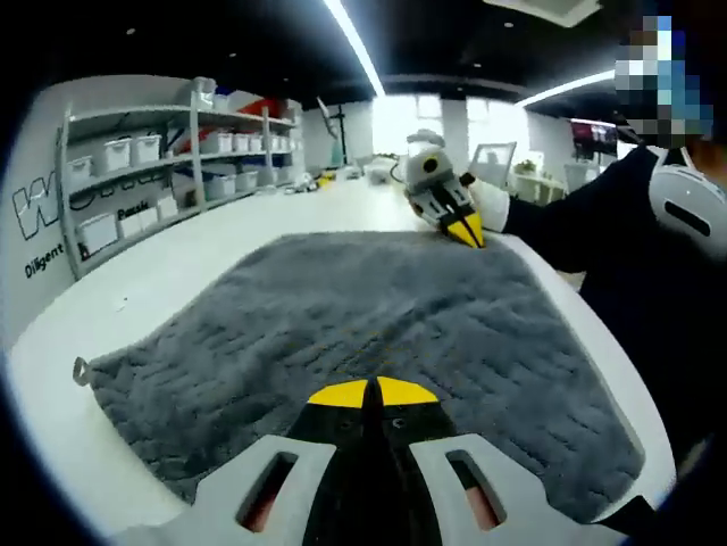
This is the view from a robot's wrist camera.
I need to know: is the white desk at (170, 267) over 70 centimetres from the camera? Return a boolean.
False
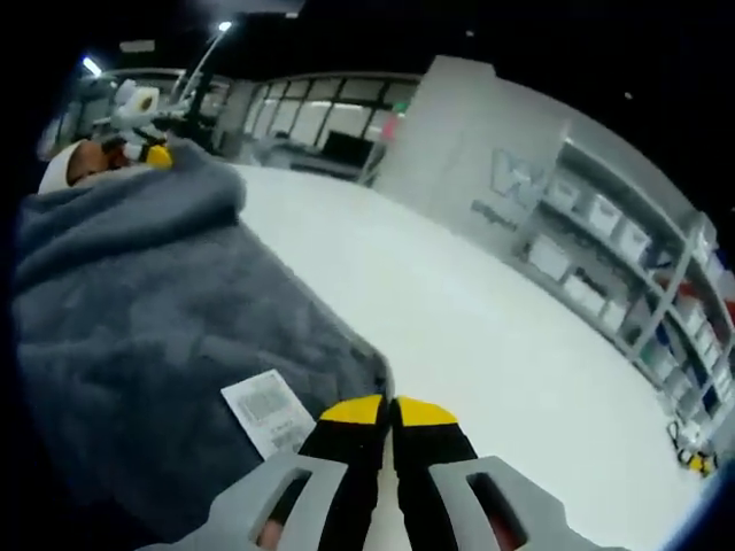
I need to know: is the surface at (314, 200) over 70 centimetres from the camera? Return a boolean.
False
